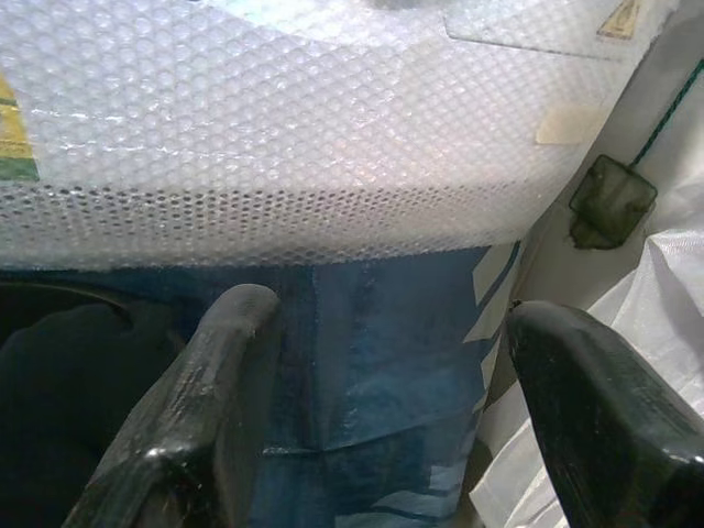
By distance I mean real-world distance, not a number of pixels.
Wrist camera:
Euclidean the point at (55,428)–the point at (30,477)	20 mm
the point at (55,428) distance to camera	197 mm
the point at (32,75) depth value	217 mm
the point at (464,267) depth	445 mm
